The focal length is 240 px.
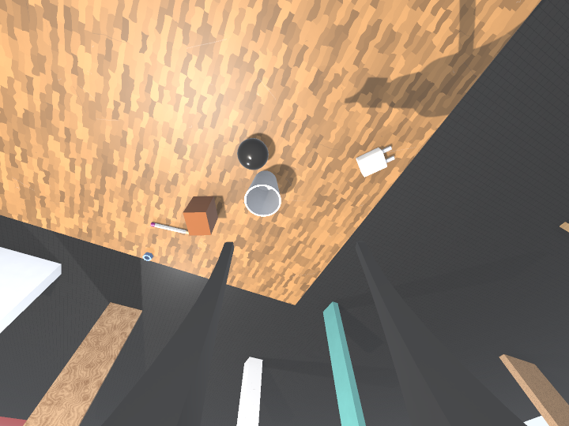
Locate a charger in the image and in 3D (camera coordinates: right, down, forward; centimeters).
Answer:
(373,161), at (16.7, -9.7, 45.1)

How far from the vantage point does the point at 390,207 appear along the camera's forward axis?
4.357ft

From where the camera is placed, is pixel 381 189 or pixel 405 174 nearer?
pixel 381 189

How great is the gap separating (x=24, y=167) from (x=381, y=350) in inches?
99.59

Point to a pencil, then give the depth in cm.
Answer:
[169,228], 55.2 cm

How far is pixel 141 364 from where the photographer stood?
7.318 ft

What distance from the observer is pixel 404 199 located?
4.261 feet

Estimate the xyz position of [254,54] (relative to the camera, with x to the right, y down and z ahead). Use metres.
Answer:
(-0.047, -0.251, 0.380)

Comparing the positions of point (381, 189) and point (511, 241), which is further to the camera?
point (511, 241)

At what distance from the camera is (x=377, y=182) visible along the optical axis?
19.81 inches

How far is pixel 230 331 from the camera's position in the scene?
195.6cm

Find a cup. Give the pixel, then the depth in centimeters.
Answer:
[263, 195], 49.2 centimeters

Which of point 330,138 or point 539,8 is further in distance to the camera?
point 539,8

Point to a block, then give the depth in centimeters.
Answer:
(201,215), 46.6 centimeters

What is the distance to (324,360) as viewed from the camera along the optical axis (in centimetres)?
222.4

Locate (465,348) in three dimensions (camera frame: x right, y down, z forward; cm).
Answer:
(160.3, 120.3, 212.8)

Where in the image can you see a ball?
(252, 154)

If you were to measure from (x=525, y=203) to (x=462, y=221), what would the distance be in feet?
1.06

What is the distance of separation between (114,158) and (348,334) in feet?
6.81

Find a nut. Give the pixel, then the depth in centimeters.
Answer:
(148, 256), 60.9 centimeters

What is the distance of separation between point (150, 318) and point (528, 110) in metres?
2.59

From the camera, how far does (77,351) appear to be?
1446 mm

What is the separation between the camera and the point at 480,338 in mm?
2042
